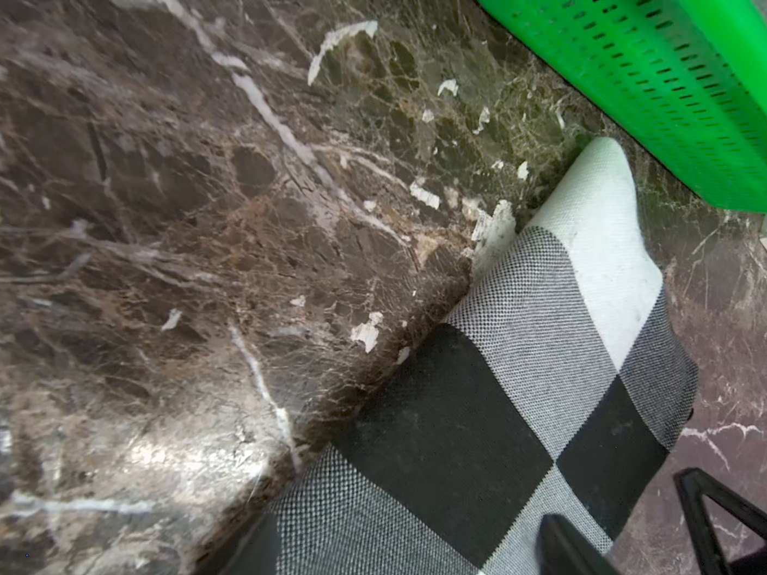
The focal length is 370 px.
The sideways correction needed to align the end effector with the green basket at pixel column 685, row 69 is 124 millimeters right.
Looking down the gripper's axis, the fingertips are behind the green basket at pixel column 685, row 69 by 131 millimeters.
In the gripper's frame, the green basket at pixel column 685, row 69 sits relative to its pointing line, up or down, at 110 millimeters up.
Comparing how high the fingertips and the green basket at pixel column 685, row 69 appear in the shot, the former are lower.
